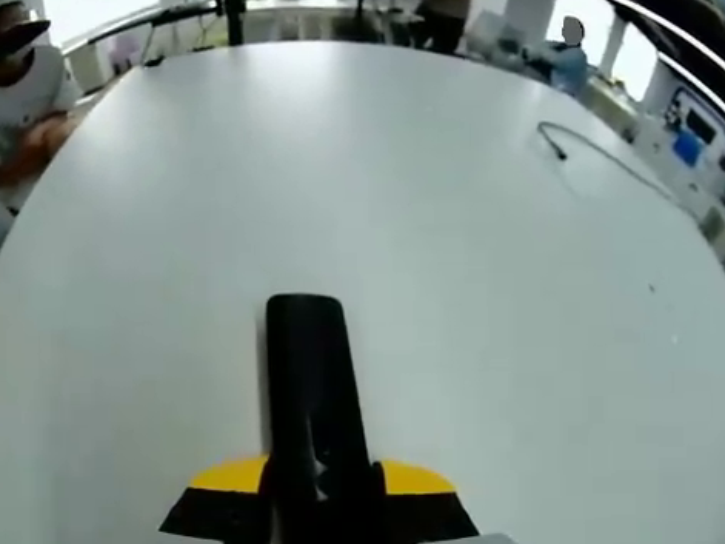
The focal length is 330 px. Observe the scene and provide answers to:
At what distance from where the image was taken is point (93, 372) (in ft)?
0.392

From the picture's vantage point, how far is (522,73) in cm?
180.9

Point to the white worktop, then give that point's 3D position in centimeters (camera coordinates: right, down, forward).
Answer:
[473, 214], at (8.5, -4.4, 23.8)

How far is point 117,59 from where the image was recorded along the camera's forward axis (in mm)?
2591

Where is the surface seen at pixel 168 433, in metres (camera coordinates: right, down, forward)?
(-0.084, 0.071, 0.112)

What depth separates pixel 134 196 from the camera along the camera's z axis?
204mm

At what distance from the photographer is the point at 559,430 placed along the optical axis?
0.141 m

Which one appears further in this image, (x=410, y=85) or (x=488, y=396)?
(x=410, y=85)

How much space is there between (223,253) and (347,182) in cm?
10.7

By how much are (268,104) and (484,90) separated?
0.400m

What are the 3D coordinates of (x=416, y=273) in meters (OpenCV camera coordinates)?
(0.032, 0.001, 0.191)

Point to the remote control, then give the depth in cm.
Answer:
(314, 429), 10.6 cm

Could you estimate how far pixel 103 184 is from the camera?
0.695 ft

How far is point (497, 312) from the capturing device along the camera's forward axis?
18.4 centimetres

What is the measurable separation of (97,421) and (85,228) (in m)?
0.153

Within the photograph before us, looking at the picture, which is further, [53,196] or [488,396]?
[53,196]

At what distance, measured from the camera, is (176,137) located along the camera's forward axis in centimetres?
26.3

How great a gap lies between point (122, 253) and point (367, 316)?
161mm

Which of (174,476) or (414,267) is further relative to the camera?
(414,267)
